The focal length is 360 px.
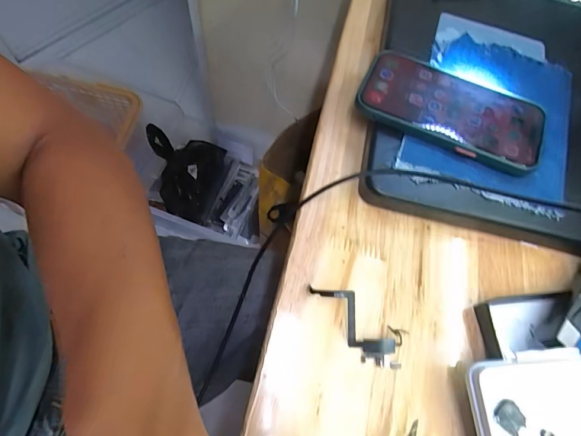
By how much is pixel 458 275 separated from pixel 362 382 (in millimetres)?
108

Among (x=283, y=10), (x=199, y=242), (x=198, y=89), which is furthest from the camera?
(x=198, y=89)

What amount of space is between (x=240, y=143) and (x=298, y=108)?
19.3cm

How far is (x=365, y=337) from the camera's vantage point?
24.0cm

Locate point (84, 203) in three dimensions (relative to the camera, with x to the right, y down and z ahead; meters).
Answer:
(-0.123, -0.009, 0.213)

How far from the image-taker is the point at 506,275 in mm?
274

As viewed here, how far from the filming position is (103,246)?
0.195m

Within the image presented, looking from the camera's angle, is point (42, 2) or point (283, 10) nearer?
point (283, 10)

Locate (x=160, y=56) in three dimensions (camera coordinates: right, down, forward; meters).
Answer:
(-0.482, -0.597, 1.329)

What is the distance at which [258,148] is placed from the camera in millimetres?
1054

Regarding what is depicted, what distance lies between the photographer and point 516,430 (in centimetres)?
20.5

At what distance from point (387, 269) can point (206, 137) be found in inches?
33.81

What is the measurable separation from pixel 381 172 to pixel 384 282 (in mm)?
81

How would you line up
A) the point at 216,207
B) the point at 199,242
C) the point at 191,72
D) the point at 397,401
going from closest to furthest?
the point at 397,401, the point at 199,242, the point at 216,207, the point at 191,72

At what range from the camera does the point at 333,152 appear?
1.019ft

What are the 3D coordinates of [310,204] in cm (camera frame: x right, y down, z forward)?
(1.6, -1.0, 28.0)

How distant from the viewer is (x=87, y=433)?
0.458 feet

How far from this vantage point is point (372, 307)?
0.822 ft

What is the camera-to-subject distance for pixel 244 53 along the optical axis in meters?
0.912

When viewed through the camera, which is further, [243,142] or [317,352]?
[243,142]

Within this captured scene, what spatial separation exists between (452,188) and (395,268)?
7.7 cm

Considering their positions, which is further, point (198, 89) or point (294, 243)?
point (198, 89)

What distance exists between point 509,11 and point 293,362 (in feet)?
1.386
